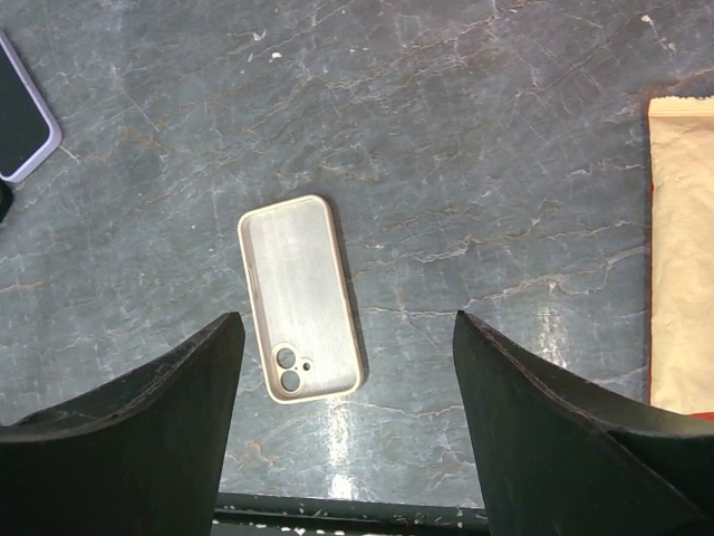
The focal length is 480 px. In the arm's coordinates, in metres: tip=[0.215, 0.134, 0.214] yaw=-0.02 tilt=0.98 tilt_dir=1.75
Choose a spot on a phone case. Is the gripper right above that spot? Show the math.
Phone case: pixel (301, 312)
Where the gripper would land: (435, 310)
Error right in the picture ≈ -0.103 m
Error up in the picture ≈ 0.000 m
Picture right, in the arm's axes = (cos(yaw), sin(yaw)) = (cos(-0.02), sin(-0.02)) = (1.000, -0.020)
Picture up, in the arm's axes = (-sin(yaw), cos(yaw)) = (0.020, 1.000)
Move = error right · picture right + error up · picture up = -0.103 · (1.000, -0.020) + 0.000 · (0.020, 1.000) = (-0.103, 0.002) m
Goal = tip + move = (0.215, 0.134) + (-0.103, 0.002) = (0.112, 0.136) m
Distance to move = √((-0.103)² + 0.002²) = 0.103 m
Lined up (within 0.02 m)? 0.103 ≥ 0.02, so no
